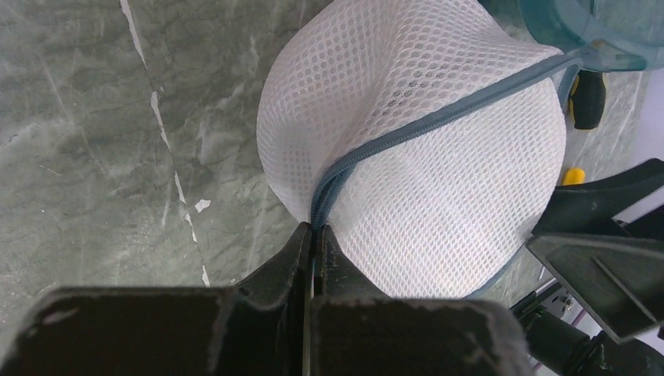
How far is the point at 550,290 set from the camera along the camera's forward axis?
472 millimetres

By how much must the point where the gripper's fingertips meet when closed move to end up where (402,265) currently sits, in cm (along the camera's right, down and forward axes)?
(4.0, 1.8, 1.2)

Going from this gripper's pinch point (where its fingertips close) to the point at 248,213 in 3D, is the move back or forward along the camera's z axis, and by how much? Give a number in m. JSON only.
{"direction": "forward", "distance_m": 0.054}

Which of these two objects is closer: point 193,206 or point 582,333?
point 193,206

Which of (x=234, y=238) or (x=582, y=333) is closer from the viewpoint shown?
(x=234, y=238)

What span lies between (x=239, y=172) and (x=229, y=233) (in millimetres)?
37

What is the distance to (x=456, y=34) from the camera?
0.129 m

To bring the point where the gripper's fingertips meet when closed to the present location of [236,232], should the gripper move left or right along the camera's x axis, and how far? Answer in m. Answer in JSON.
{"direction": "left", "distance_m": 0.051}

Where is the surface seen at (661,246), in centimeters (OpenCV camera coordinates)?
(18.5, 3.2, 18.8)

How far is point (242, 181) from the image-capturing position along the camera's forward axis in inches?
7.68

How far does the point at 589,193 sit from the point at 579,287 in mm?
76

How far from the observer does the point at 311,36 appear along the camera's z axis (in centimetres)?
14.3

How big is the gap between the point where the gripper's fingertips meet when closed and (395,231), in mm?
36

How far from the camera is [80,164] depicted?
0.499ft

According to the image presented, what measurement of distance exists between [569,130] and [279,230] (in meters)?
0.351

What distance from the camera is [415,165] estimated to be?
148 millimetres

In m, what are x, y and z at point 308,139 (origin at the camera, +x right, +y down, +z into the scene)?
(-0.009, -0.021, 0.145)

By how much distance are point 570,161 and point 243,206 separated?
39.5 centimetres

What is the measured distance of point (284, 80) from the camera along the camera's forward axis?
14.6cm

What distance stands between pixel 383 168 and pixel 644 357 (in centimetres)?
41.7

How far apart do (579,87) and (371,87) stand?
32.1cm

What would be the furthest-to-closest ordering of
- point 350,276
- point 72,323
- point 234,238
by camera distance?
point 234,238, point 350,276, point 72,323

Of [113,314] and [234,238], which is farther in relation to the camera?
[234,238]

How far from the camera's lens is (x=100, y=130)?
15.3 cm

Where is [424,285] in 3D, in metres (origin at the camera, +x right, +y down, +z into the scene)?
(0.046, 0.048, 0.169)

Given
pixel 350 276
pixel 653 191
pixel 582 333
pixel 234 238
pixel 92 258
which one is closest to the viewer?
pixel 350 276

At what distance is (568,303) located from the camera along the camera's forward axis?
0.500 m
